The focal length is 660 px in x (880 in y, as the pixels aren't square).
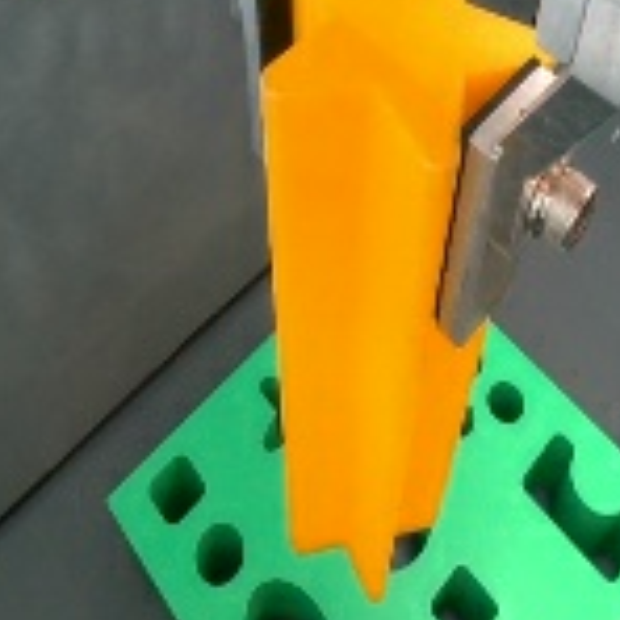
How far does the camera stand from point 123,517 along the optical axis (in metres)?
0.36

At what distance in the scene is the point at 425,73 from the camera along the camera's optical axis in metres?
0.12

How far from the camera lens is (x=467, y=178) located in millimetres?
115

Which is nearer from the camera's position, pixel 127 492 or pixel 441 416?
pixel 441 416

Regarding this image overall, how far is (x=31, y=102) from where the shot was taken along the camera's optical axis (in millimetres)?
410

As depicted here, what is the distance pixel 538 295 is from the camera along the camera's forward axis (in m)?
0.49

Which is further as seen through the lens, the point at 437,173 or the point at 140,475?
the point at 140,475

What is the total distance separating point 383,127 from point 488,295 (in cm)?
3.3

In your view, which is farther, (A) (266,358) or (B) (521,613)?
(A) (266,358)

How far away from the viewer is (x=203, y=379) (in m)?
0.46

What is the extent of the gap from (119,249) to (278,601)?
0.20m

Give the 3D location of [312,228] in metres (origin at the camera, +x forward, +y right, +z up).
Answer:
(0.137, 0.001, 0.013)

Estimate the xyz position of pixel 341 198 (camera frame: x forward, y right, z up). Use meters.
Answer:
(0.132, 0.006, 0.017)

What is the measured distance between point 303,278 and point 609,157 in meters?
0.49

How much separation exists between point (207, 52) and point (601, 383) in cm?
32.6

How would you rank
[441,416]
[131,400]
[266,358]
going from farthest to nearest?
[131,400] → [266,358] → [441,416]

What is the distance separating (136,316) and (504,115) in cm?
36.9

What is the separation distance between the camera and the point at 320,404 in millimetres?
174

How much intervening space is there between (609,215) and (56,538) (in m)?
0.45

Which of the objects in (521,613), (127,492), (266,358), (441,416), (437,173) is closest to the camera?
(437,173)

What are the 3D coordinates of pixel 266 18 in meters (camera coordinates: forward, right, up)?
(0.139, -0.009, 0.045)

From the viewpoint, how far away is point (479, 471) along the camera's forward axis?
36.7cm

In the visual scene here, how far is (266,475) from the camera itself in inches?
14.59
